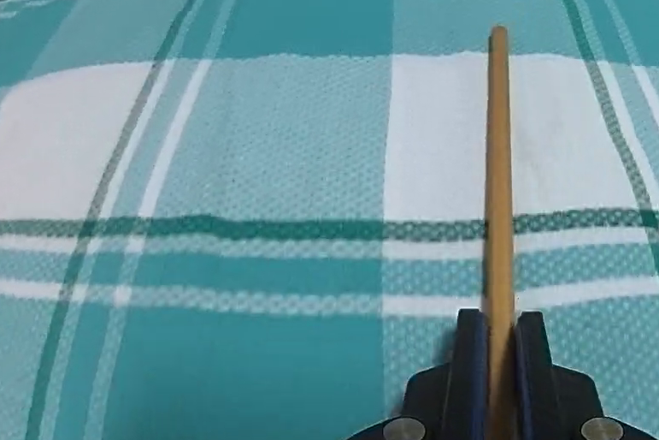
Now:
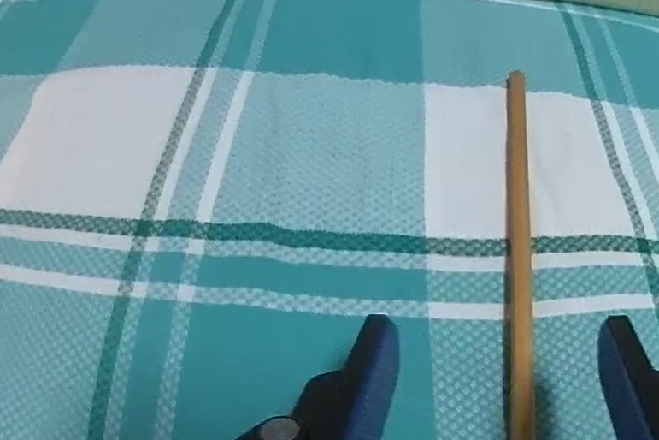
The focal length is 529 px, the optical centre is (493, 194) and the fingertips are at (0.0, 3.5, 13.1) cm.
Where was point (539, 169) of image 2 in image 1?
[523, 138]
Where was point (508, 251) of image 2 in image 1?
[484, 234]
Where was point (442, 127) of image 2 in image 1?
[410, 100]
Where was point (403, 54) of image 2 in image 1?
[372, 27]
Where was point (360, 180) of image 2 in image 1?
[314, 162]
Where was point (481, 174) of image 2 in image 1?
[455, 148]
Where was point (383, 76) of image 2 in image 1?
[348, 52]
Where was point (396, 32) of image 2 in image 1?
[366, 6]
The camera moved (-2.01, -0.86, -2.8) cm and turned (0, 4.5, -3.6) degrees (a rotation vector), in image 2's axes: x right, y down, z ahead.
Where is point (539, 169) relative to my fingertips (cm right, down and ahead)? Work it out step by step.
In image 1: (523, 138)
Lens distortion: small
Corrected for the turn = (523, 138) rotated by (0, -4.5, 3.6) degrees = (485, 139)
Parallax in x = 485 - 539 = -54 px
Pixels from centre = 485 - 493 = -8 px
Depth = (focal length · move right - pixels from centre · move ahead) / parallax = (529 · (-2.01) - (-8) · (-2.8)) / (-54) = (-1063.29 - 22.4) / (-54) = -1085.69 / (-54) = 20.1 cm
Right of the camera = (x - centre x) · depth / focal length = (539 - 493) · 20.1 / 529 = 1.7 cm
Down from the camera = (y - centre y) · depth / focal length = (169 - 194) · 20.1 / 529 = -0.9 cm
From the fingertips = (right, down, depth) - fingertips = (1.7, -0.9, 20.1) - (0.0, 3.5, 13.1) = (1.7, -4.4, 7.0) cm
Would closing now pinch that exact spot? no
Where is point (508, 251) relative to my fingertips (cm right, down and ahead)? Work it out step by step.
In image 1: (484, 234)
Lens distortion: small
Corrected for the turn = (484, 234) rotated by (0, -4.5, 3.6) degrees = (440, 232)
Parallax in x = 440 - 508 = -68 px
Pixels from centre = 440 - 493 = -53 px
Depth = (focal length · move right - pixels from centre · move ahead) / parallax = (529 · (-2.01) - (-53) · (-2.8)) / (-68) = (-1063.29 - 148.4) / (-68) = -1211.69 / (-68) = 17.8 cm
Right of the camera = (x - centre x) · depth / focal length = (508 - 493) · 17.8 / 529 = 0.5 cm
Down from the camera = (y - centre y) · depth / focal length = (251 - 194) · 17.8 / 529 = 1.9 cm
From the fingertips = (right, down, depth) - fingertips = (0.5, 1.9, 17.8) - (0.0, 3.5, 13.1) = (0.5, -1.6, 4.7) cm
Would closing now pinch that exact spot? no
